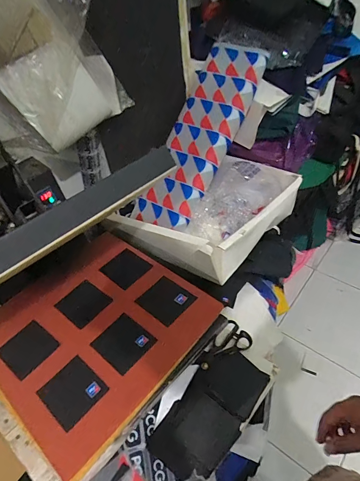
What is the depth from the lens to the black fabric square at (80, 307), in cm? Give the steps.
Opposite edges: (67, 319), (99, 289)
Physical size across the view ≈ 9.2 cm
Size in pixels = √((99 − 67)² + (319 − 289)²) = 44 px
Focal length ≈ 320 px
Distance = focal length × physical size / size in pixels = 320 × 9.2 / 44 = 66.9 cm
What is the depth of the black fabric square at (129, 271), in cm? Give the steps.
Opposite edges: (100, 270), (152, 265)
Physical size across the view ≈ 12.3 cm
Size in pixels = √((152 − 100)² + (270 − 265)²) = 52 px
Distance = focal length × physical size / size in pixels = 320 × 12.3 / 52 = 75.7 cm
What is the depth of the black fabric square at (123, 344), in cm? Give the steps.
Opposite edges: (105, 361), (141, 326)
Physical size across the view ≈ 9.5 cm
Size in pixels = √((141 − 105)² + (361 − 326)²) = 50 px
Distance = focal length × physical size / size in pixels = 320 × 9.5 / 50 = 60.8 cm
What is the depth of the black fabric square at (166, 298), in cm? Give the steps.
Opposite edges: (179, 285), (150, 314)
Physical size across the view ≈ 8.6 cm
Size in pixels = √((179 − 150)² + (314 − 285)²) = 41 px
Distance = focal length × physical size / size in pixels = 320 × 8.6 / 41 = 67.1 cm
